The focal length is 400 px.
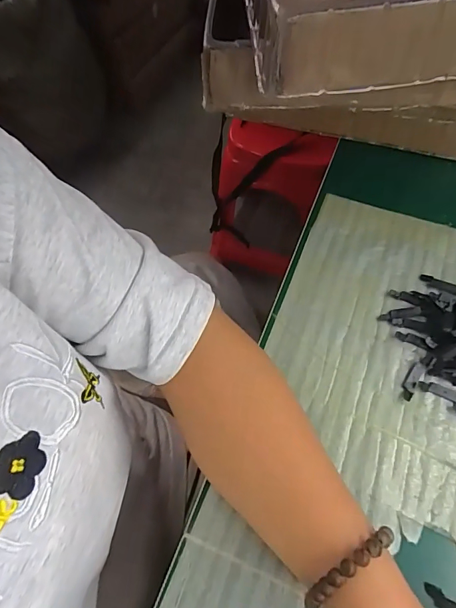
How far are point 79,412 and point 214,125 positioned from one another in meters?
1.413

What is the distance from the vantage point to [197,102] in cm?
147.8

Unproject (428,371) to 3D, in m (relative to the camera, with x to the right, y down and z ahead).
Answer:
(0.156, 0.051, 0.316)

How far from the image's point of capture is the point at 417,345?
326mm

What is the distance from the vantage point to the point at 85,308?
0.796 feet

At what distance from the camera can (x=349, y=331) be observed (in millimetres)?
336

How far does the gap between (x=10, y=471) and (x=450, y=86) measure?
358 mm

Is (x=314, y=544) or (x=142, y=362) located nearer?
(x=314, y=544)

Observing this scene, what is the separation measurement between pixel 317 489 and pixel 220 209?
0.900m

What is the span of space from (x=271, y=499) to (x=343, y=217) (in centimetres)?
26.1

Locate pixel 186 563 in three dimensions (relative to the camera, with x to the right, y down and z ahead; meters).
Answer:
(-0.027, 0.166, 0.274)

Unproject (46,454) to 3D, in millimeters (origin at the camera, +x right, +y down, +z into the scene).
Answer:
(-89, 73, 204)

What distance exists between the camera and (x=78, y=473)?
8.81 inches

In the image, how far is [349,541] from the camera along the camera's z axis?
21.7cm

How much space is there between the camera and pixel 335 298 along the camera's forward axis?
13.79 inches

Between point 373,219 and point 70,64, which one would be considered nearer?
point 373,219

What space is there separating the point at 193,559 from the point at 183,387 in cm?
11.1

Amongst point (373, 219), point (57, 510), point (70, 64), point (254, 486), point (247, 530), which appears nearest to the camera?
point (57, 510)

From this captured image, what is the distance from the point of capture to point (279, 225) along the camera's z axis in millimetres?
1207

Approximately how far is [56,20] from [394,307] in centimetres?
145.1

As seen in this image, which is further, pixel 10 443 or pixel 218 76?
pixel 218 76

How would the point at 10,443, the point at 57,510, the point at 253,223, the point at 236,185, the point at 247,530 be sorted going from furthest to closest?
the point at 253,223 > the point at 236,185 > the point at 247,530 > the point at 57,510 > the point at 10,443

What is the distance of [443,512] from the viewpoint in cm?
27.6
